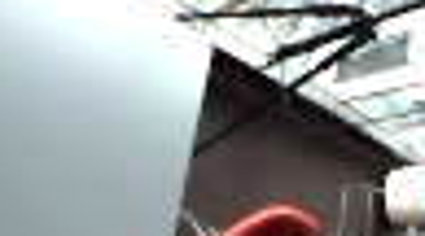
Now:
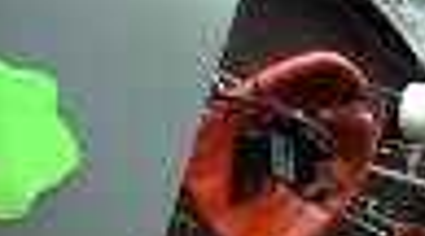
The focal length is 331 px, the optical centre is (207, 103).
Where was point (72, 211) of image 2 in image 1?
out of view
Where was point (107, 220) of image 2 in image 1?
out of view
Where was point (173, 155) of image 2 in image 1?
out of view
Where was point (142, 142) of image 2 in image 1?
out of view
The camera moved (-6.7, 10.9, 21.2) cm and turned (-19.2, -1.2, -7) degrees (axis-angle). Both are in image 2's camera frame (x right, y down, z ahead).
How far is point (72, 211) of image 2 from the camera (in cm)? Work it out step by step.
Same point in image 1: out of view, so can't triangulate
Estimated depth ≈ 15.1 cm
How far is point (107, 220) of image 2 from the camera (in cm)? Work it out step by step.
Same point in image 1: out of view, so can't triangulate
Estimated depth ≈ 16.3 cm
